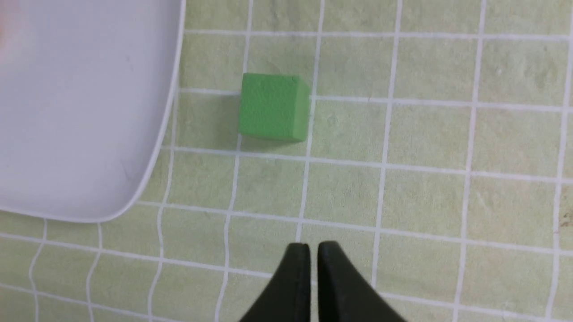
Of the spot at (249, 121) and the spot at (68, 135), the spot at (68, 135) is lower.
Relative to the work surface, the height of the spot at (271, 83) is 3.4 centimetres.
